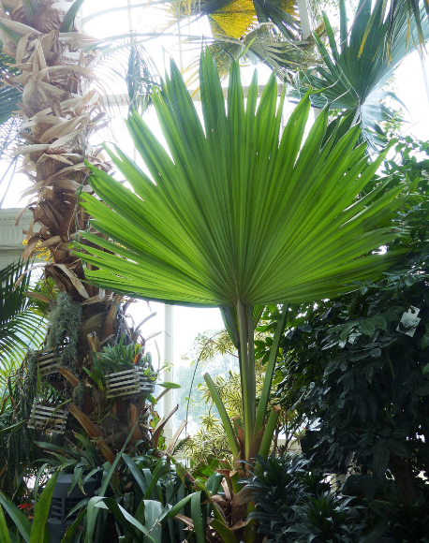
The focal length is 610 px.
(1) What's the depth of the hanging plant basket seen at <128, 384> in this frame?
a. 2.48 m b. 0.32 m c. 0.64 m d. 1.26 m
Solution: a. 2.48 m
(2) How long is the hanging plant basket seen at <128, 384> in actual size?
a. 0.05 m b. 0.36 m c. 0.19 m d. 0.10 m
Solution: c. 0.19 m
